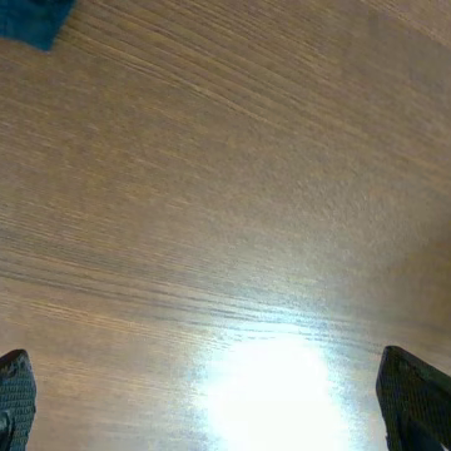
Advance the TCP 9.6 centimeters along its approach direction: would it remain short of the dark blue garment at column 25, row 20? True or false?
True.
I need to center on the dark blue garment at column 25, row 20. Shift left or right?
Left.
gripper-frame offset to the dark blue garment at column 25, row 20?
Left by 11.3 centimeters, up by 7.7 centimeters, forward by 20.7 centimeters.
